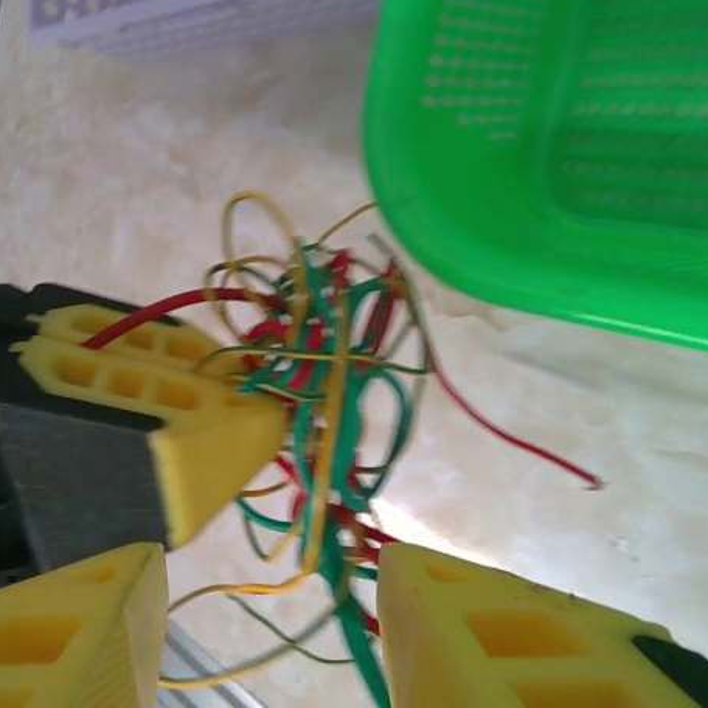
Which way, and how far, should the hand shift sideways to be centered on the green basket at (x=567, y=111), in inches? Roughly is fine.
Right: 5 in

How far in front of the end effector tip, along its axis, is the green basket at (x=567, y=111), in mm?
215 mm

